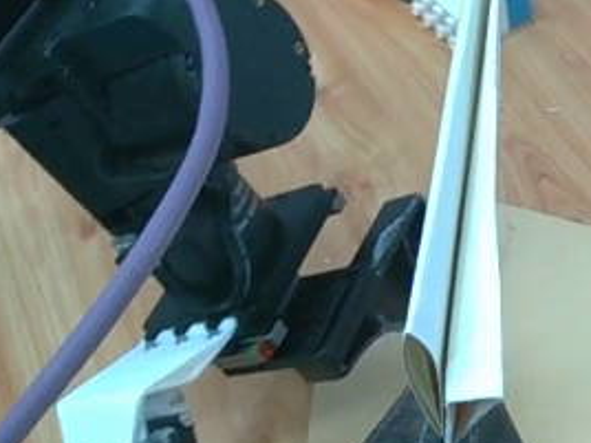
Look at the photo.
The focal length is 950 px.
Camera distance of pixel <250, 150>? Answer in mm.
334 mm.

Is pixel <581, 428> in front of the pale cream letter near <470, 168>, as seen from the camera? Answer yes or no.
No.

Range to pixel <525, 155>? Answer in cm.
57.8 cm.

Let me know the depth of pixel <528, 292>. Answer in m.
0.514 m.

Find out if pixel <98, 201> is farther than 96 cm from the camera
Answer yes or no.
No.

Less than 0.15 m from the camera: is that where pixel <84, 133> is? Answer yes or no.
No.

